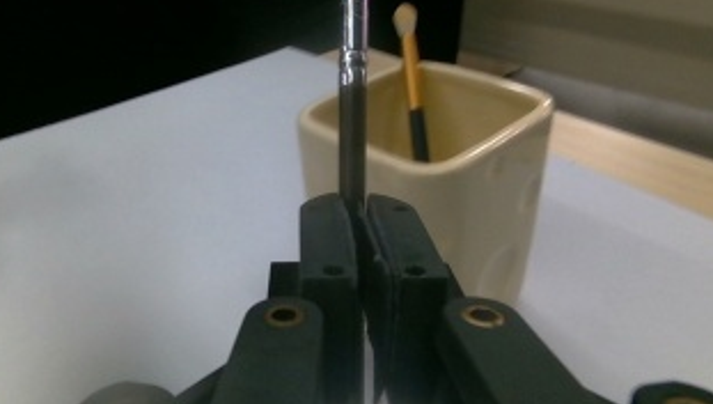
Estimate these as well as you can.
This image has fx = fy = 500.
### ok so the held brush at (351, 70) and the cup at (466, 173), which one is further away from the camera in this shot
The cup.

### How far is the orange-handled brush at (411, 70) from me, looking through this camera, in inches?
9.3 inches.

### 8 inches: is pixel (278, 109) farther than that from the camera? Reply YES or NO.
YES.

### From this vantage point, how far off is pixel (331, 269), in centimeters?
7.9 centimeters.

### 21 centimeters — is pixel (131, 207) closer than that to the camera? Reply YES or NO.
NO.

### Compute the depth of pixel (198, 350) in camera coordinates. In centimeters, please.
24.6 centimeters.

